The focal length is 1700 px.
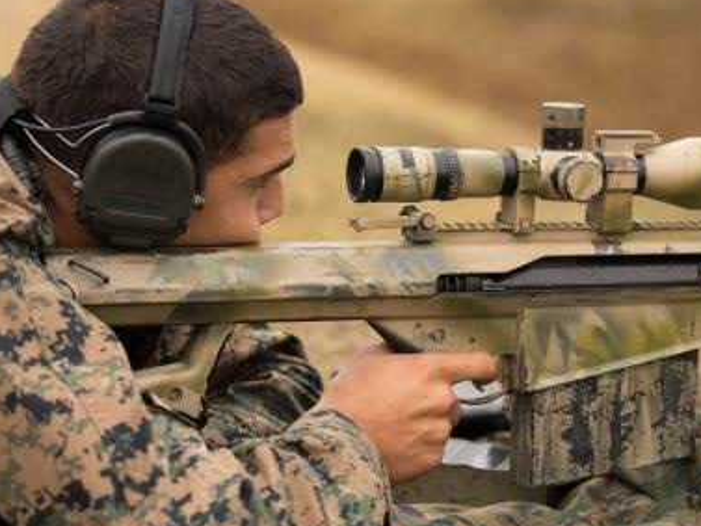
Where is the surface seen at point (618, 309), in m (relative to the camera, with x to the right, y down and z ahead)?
(0.76, 0.13, 4.80)

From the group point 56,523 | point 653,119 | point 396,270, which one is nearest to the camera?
point 56,523

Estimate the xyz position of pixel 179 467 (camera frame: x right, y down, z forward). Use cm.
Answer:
(-38, 45, 373)

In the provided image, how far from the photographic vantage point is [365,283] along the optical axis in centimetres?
447

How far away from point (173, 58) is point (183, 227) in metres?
0.44

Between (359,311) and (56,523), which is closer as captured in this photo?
(56,523)

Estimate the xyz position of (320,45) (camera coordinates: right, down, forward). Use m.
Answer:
(-0.31, -2.26, 17.76)

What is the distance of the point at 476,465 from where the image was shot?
18.0 ft

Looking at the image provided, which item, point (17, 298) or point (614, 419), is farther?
point (614, 419)

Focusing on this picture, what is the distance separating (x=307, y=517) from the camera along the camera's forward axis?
3.84m

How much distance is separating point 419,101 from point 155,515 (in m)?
12.0

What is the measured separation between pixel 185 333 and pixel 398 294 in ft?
2.33

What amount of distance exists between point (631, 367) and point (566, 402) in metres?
0.23

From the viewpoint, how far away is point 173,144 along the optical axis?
3969 mm

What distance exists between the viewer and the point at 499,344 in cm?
467

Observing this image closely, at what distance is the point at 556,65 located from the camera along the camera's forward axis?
17.7 m

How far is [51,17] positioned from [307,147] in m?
8.54

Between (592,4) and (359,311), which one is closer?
(359,311)

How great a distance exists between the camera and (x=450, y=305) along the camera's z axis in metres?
4.59

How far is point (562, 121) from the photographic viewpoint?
4.74 metres

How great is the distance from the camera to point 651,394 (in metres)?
4.90

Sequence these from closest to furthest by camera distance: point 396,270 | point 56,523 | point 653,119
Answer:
1. point 56,523
2. point 396,270
3. point 653,119

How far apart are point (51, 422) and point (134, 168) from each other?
0.66 m
